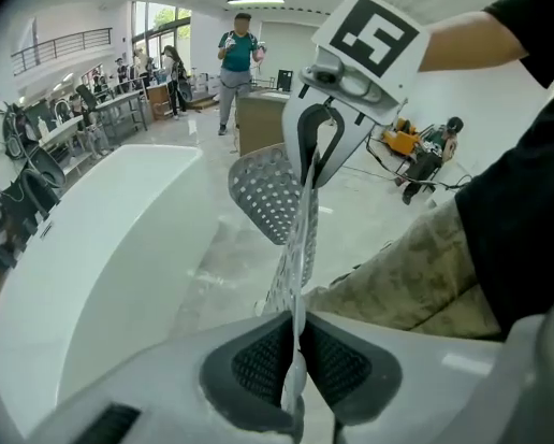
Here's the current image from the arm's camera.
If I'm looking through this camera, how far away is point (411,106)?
Approximately 250.6 centimetres.
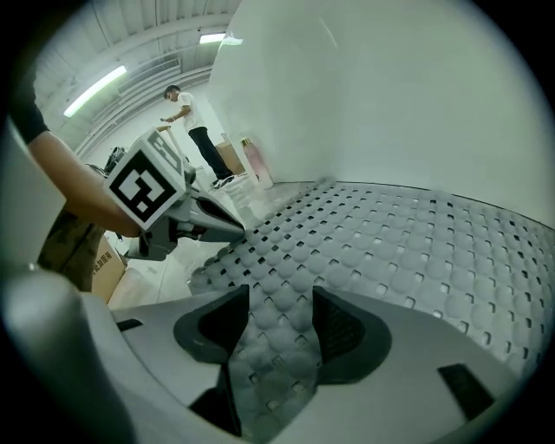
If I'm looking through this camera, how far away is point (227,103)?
Approximately 40.0 centimetres.
